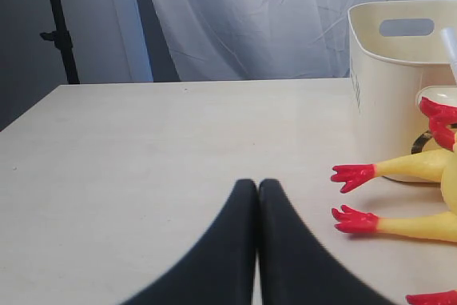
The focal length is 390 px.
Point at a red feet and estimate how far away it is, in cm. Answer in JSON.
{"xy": [351, 176], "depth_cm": 37.8}
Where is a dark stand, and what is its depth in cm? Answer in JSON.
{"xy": [56, 7], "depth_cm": 75.3}
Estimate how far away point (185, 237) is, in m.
0.375
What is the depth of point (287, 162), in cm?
47.0
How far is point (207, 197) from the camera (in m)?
0.422
